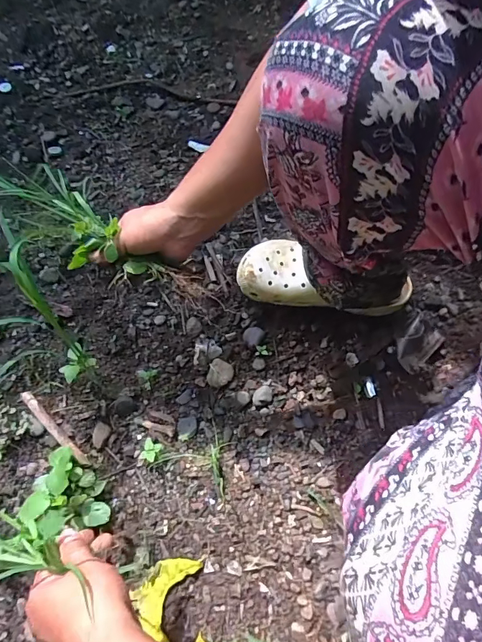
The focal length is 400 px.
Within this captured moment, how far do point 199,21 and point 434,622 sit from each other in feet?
3.856

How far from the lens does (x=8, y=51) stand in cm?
92.1

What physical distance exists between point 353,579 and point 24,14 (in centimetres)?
128.0

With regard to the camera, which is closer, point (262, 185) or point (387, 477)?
point (387, 477)

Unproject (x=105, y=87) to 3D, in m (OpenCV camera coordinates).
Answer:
(-0.292, -0.505, 0.861)

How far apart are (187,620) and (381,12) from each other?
61.6cm

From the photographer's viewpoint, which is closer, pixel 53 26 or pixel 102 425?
pixel 102 425

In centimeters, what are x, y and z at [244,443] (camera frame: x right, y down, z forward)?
(0.6, 17.7, 57.9)

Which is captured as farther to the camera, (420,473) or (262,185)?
(262,185)

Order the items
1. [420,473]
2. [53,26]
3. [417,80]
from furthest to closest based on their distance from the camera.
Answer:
1. [53,26]
2. [420,473]
3. [417,80]

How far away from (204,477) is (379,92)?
1.655 feet

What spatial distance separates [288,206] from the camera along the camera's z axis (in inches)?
12.35

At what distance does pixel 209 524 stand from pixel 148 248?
0.370 meters

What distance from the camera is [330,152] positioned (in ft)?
0.746

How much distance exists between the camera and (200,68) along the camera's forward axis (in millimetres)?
885

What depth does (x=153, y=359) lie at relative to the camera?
64.4cm

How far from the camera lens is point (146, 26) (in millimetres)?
934

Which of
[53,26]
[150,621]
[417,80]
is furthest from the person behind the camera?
[53,26]

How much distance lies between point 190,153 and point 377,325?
19.17 inches

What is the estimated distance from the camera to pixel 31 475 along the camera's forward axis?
56.7 cm

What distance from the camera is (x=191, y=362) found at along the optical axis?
63.2 centimetres

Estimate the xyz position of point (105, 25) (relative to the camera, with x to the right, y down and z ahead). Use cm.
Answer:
(-31.9, -69.4, 93.5)

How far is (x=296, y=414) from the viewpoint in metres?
0.596
